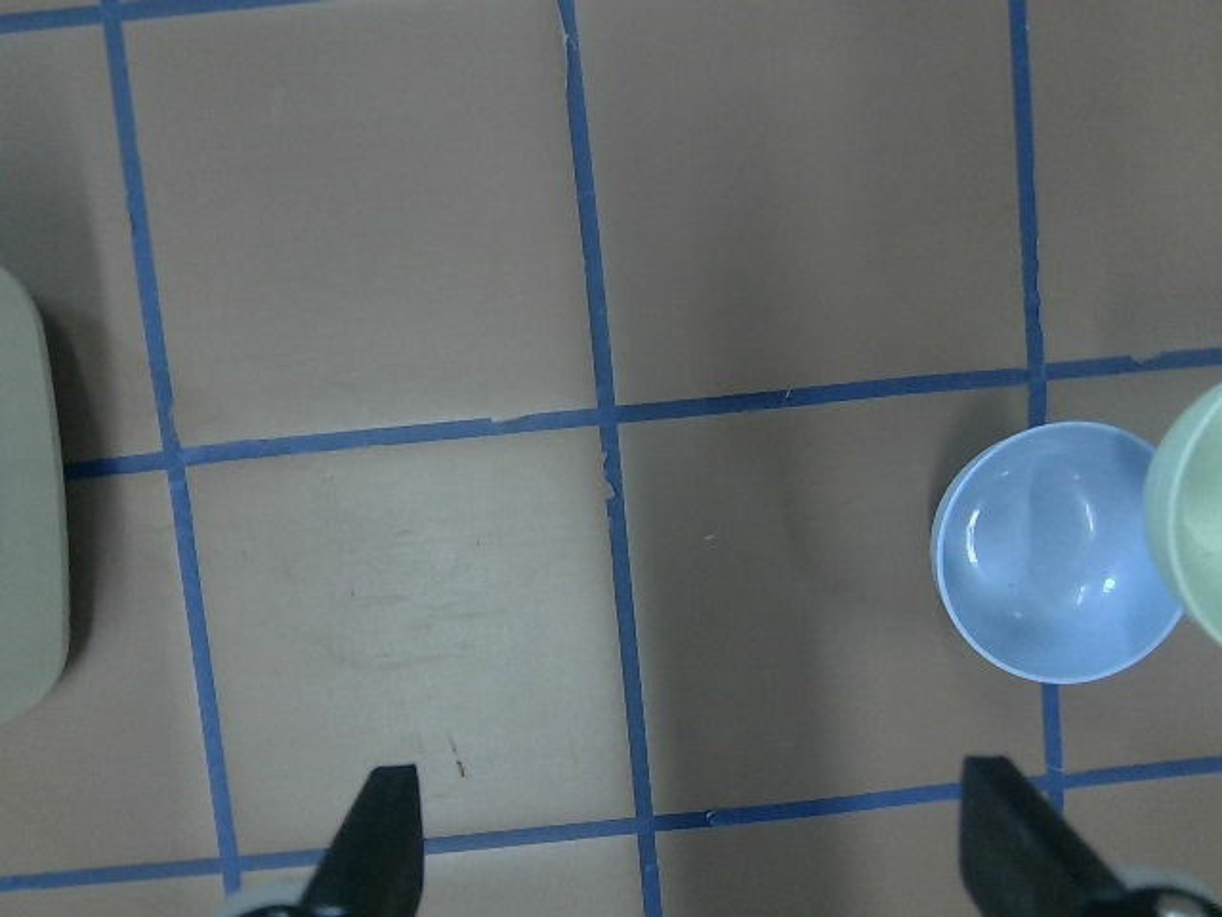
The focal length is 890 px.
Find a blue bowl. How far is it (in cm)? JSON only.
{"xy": [1051, 583], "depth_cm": 50.0}
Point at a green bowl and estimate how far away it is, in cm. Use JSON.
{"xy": [1186, 472], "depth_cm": 41.0}
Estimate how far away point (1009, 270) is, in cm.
49.1
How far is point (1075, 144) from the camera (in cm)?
48.5
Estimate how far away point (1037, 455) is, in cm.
48.2
